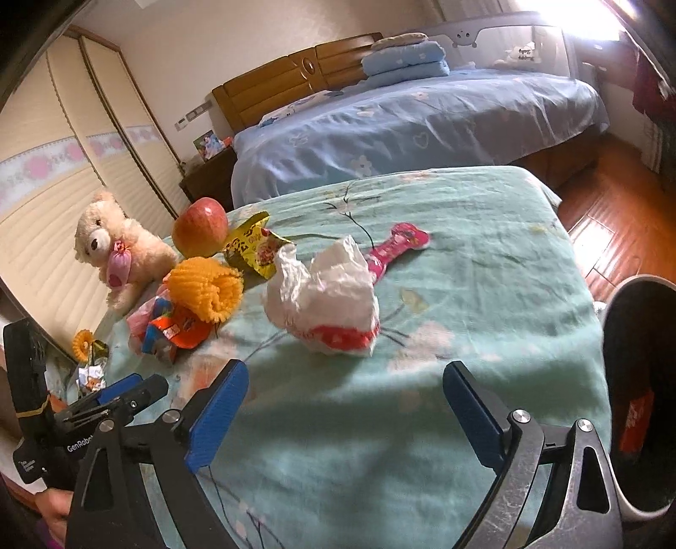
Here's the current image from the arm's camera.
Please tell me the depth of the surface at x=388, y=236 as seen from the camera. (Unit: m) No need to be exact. It's 0.22 m away.
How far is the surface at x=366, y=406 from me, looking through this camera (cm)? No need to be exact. Approximately 13 cm.
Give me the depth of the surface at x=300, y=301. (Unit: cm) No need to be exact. 13 cm, roughly.
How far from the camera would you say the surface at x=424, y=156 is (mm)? 469 mm.
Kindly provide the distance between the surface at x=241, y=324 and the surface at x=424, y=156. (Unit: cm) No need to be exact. Somewhere around 47 cm.
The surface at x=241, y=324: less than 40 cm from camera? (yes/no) yes
